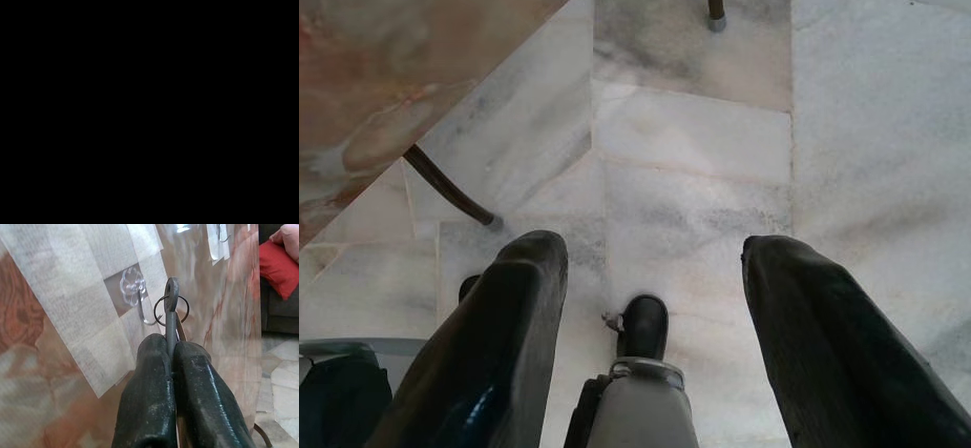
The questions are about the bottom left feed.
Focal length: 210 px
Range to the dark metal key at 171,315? roughly 10.1 centimeters
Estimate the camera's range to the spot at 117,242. roughly 11.1 centimeters
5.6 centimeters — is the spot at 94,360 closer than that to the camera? nope
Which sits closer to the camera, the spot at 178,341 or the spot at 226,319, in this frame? the spot at 178,341
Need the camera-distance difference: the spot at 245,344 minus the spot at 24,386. roughly 38.1 centimeters
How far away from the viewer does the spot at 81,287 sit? roughly 9.5 centimeters
